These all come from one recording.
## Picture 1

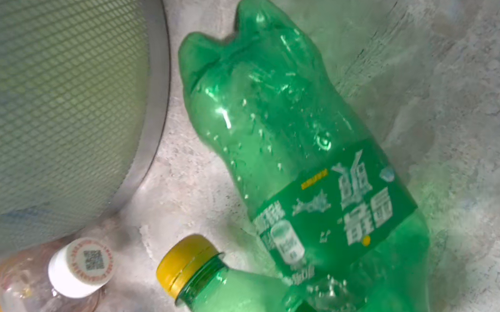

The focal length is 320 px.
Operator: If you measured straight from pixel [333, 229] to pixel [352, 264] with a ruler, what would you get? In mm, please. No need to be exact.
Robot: 14
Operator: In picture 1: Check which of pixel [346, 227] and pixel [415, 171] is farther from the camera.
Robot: pixel [415, 171]
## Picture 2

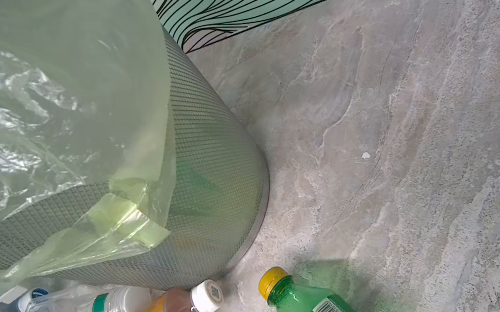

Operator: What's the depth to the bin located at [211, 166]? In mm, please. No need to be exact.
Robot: 288
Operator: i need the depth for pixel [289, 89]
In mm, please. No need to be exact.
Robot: 441
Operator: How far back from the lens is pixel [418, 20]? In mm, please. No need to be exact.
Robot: 385
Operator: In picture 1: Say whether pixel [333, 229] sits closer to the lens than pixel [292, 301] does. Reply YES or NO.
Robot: YES.
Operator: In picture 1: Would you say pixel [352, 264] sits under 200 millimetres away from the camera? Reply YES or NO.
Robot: YES.
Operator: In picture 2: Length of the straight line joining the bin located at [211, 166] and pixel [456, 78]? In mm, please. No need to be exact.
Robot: 270
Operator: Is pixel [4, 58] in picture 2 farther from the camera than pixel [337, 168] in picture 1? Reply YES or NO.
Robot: YES.
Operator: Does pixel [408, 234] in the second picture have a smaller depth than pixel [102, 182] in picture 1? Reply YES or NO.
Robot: NO.
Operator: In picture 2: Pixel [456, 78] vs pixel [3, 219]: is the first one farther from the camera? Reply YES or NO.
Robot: YES.
